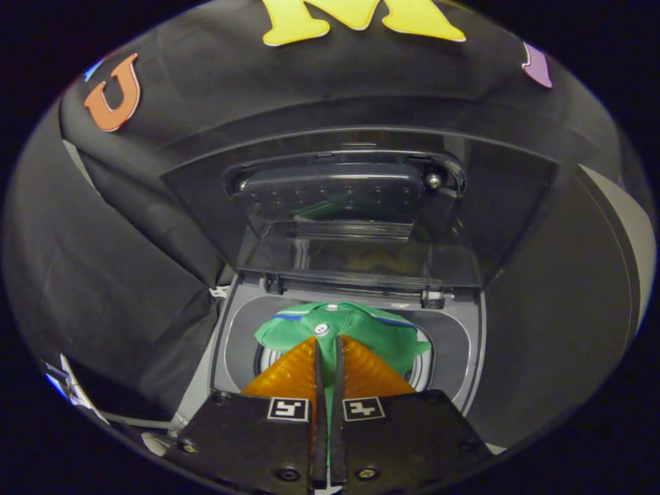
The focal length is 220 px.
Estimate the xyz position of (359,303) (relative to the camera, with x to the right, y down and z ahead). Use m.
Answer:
(0.038, 0.082, 0.273)

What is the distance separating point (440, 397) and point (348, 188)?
5.92 inches

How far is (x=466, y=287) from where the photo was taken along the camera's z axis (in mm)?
251

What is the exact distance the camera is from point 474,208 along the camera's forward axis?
148 millimetres

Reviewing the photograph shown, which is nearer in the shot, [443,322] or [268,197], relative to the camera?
[268,197]

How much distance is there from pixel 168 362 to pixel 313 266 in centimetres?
127.8

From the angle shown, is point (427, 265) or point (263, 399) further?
point (427, 265)

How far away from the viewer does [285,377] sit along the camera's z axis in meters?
0.088

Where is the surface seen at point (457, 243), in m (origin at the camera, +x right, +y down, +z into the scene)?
(0.120, -0.005, 0.184)

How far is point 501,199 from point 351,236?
0.140 m

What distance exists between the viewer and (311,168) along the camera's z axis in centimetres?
14.6

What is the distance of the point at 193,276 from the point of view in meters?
0.959

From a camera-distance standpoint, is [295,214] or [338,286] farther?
[338,286]

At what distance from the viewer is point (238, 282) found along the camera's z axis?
33.2 cm

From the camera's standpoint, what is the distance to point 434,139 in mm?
112

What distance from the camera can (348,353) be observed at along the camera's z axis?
117 millimetres

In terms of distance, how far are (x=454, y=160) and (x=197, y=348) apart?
147.8cm
